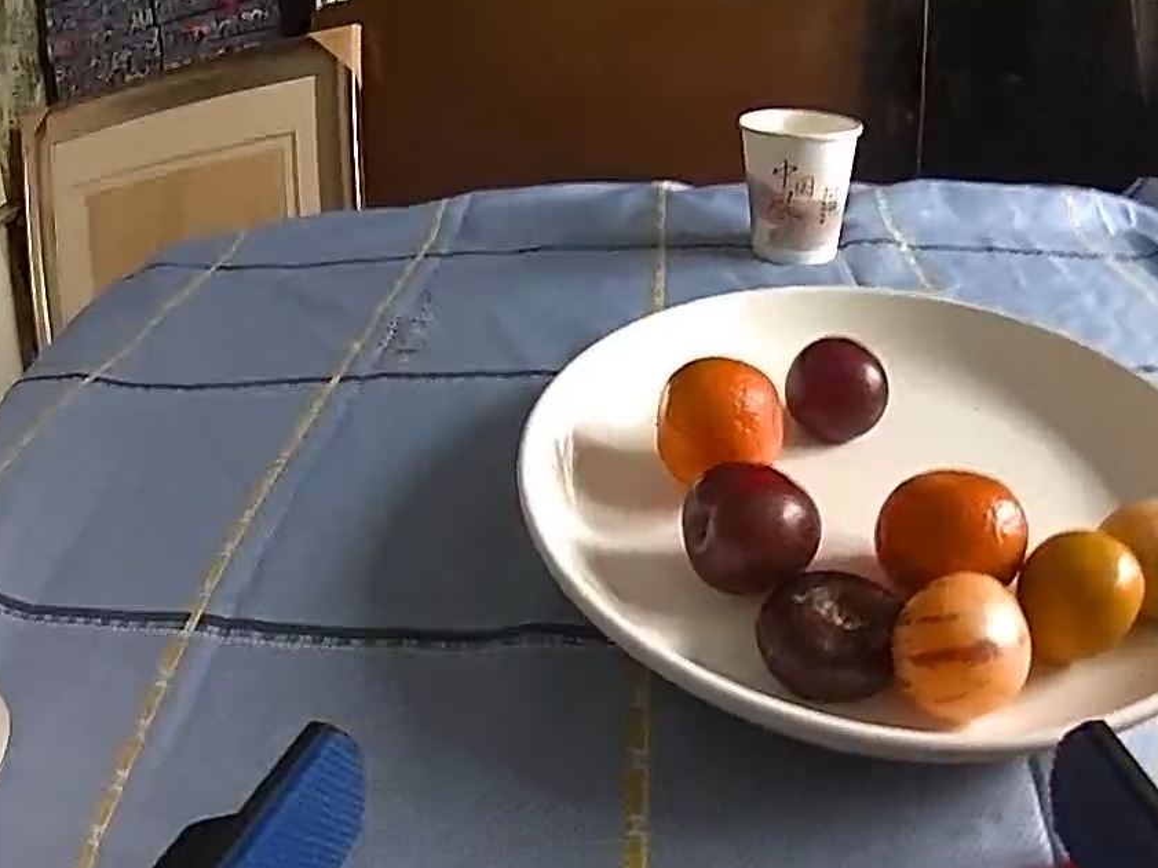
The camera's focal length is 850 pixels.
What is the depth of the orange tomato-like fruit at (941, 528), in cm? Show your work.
True size ≈ 4.4 cm
Endpoints: (875, 533), (1026, 522)
Size in pixels = √((1026 − 875)² + (533 − 522)²) = 151 px
Depth = focal length × true size ÷ size in pixels = 850 × 4.4 ÷ 151 = 24.8 cm
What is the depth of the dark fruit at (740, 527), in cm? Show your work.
True size ≈ 3.8 cm
Endpoints: (688, 557), (805, 491)
Size in pixels = √((805 − 688)² + (557 − 491)²) = 134 px
Depth = focal length × true size ÷ size in pixels = 850 × 3.8 ÷ 134 = 24.1 cm
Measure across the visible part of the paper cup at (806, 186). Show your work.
True size ≈ 6.0 cm
Endpoints: (746, 186), (848, 186)
Size in pixels = 848 − 746 = 102 px
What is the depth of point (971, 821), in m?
0.20
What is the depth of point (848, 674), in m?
0.21
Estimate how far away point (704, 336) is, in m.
0.35
